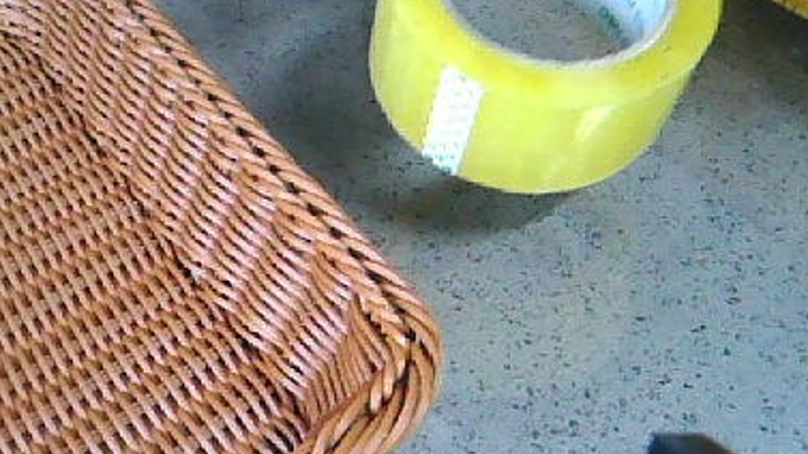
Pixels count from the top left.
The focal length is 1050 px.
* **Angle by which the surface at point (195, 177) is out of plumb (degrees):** 31°
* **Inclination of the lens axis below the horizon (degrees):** 51°
